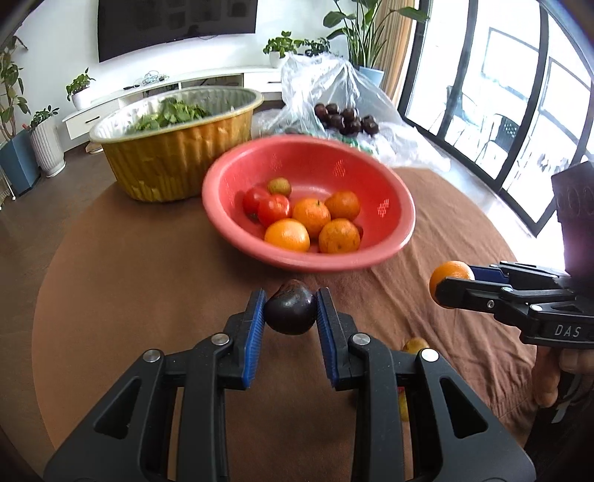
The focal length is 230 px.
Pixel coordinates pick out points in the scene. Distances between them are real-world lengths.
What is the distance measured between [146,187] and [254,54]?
6.785ft

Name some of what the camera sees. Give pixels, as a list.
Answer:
- blown-out windows [520,122]

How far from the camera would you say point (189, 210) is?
9.59 inches

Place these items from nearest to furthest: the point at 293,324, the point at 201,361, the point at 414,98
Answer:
1. the point at 201,361
2. the point at 293,324
3. the point at 414,98

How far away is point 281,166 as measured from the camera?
271 millimetres

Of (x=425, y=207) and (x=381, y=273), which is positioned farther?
(x=425, y=207)

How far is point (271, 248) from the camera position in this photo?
146mm

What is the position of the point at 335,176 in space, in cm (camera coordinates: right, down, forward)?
(5.7, -7.6, 27.4)

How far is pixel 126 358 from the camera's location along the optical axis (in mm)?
128

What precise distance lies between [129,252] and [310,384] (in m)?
0.211

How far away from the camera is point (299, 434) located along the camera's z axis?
0.112 metres

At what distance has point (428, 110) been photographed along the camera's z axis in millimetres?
1891

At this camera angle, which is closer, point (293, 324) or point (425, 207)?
point (293, 324)

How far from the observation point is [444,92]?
1.621m

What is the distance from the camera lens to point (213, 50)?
138.8 centimetres

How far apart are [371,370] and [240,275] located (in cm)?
15.1

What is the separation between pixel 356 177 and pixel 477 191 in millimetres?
1908

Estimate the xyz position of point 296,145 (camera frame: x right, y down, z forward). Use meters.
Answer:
(0.008, -0.113, 0.264)
